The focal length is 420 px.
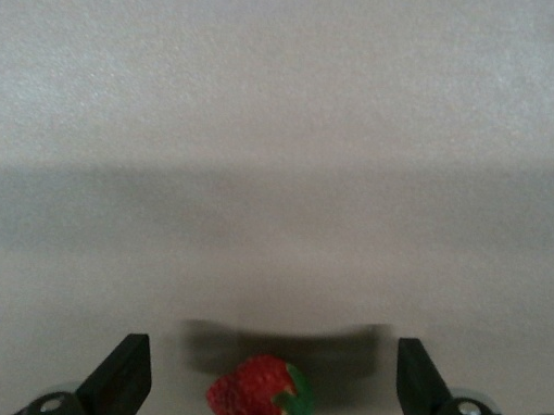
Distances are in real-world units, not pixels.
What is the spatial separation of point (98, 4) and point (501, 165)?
150mm

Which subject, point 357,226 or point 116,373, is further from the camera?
point 357,226

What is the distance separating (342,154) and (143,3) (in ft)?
0.281

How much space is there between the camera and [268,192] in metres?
0.151

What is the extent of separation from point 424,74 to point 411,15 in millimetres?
20

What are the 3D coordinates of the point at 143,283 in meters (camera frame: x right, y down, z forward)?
(-0.050, 0.028, 0.161)

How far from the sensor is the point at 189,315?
0.161m

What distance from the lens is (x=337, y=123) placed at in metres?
0.145

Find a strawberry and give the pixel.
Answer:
[259, 402]

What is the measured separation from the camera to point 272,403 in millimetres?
140

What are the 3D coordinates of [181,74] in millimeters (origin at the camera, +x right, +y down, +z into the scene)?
(-33, -46, 147)

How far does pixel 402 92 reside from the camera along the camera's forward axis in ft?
0.462

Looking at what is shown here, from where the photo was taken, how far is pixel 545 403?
0.153m

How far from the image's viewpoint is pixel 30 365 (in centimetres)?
17.2

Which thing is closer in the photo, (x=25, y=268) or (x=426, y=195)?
(x=426, y=195)

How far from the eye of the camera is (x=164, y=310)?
162 millimetres

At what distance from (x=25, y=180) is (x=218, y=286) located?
0.267ft

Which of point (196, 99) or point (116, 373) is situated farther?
point (196, 99)
